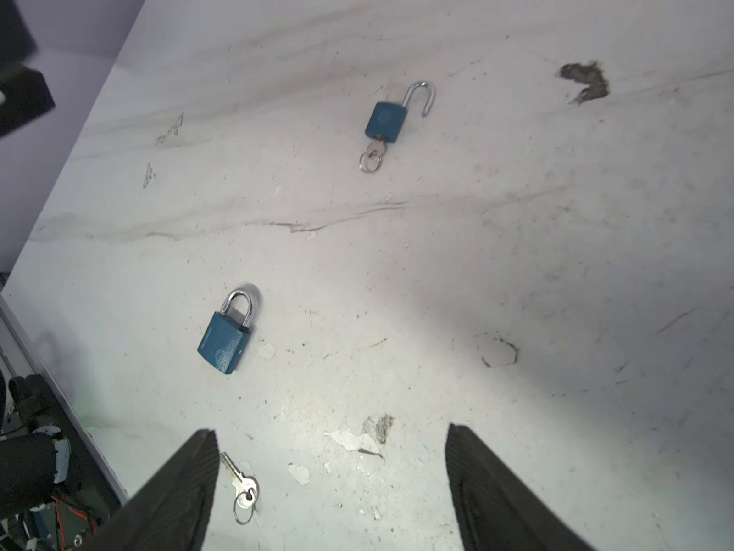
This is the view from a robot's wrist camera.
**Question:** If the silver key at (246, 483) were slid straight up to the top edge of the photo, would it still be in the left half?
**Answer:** yes

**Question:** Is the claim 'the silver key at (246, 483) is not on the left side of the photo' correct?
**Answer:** no

